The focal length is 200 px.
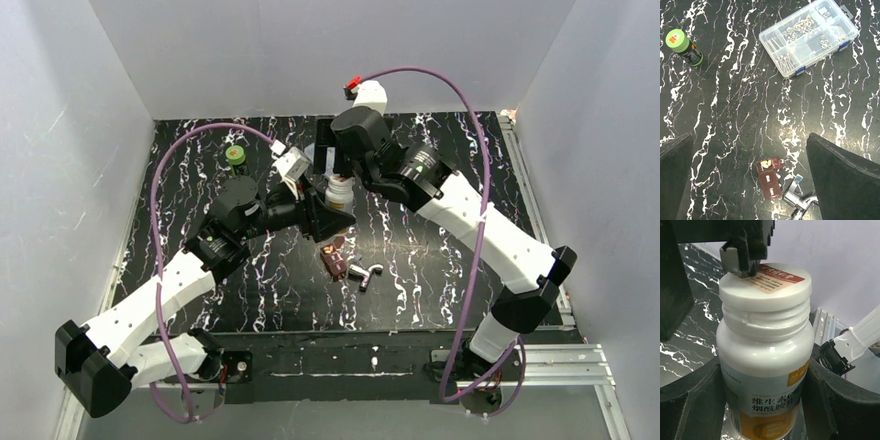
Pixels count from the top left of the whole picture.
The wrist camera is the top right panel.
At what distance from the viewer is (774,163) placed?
1.521 ft

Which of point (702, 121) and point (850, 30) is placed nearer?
point (850, 30)

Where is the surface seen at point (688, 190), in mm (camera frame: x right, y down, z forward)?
(-205, 203, 480)

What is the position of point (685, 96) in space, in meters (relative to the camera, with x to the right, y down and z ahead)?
(-0.237, -0.038, 0.537)

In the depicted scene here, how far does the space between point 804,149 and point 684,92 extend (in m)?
0.356

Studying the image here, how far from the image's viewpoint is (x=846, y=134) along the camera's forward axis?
47.2 centimetres

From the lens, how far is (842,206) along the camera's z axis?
0.093 m

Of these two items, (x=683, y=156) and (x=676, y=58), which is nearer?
(x=683, y=156)

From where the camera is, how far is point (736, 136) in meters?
0.497

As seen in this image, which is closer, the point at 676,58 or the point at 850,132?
the point at 850,132

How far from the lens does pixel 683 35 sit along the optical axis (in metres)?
0.453

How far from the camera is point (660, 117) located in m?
0.531

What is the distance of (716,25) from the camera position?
1.887 feet

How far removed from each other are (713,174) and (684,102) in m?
0.213

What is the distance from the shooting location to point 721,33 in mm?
568

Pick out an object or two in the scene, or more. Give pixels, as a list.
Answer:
- clear compartment box (808,35)

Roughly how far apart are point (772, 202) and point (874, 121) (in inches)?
11.73

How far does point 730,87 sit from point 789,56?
0.568 ft
